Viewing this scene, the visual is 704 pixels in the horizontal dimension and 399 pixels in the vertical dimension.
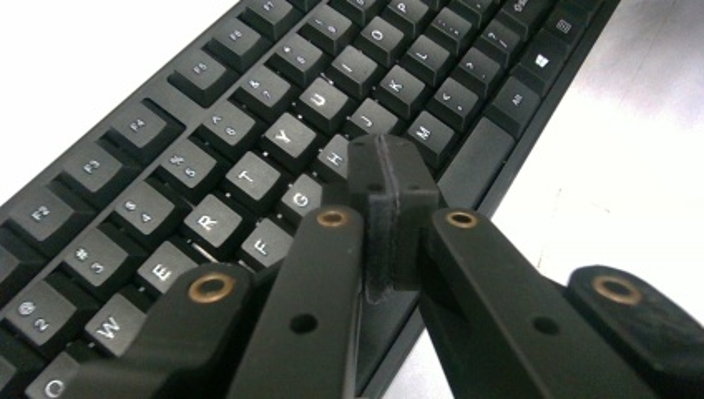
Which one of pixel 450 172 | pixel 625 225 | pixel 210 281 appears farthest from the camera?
pixel 625 225

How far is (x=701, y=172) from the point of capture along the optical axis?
161mm

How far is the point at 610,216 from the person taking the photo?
149 millimetres

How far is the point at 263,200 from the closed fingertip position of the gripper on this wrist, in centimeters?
3.5

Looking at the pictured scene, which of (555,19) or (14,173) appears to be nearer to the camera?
(14,173)

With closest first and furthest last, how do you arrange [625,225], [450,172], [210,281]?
[210,281], [450,172], [625,225]

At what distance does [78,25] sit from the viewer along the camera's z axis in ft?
0.500

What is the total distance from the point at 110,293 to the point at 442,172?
0.368ft

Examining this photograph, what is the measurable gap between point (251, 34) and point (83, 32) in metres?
0.080

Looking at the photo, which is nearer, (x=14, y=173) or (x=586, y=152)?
(x=14, y=173)

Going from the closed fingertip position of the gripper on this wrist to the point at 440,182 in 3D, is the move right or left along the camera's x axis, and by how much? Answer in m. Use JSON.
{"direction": "right", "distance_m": 0.026}

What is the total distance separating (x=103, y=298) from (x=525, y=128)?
0.155m

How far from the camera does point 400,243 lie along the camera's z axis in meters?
0.085

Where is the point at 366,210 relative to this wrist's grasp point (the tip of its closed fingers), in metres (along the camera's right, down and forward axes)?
(-0.002, 0.007, -0.026)

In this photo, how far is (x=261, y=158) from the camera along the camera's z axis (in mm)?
120

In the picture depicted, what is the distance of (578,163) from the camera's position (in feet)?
0.512

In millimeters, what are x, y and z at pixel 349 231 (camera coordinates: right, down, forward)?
(-1, 7, 73)

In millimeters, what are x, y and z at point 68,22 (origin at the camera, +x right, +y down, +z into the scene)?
(-121, -75, 153)

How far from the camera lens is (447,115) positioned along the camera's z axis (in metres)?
0.135

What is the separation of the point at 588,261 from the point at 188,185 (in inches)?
5.95

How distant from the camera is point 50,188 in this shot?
0.109m

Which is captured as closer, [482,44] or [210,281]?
[210,281]

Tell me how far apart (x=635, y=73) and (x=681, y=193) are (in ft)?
0.205

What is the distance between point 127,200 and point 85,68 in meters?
0.076

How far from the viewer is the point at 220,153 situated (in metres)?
0.122

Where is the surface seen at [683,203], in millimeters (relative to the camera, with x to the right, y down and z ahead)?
(143, 2, 155)

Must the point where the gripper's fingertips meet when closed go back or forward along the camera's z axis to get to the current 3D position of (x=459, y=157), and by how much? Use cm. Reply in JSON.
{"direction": "forward", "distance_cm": 2.2}
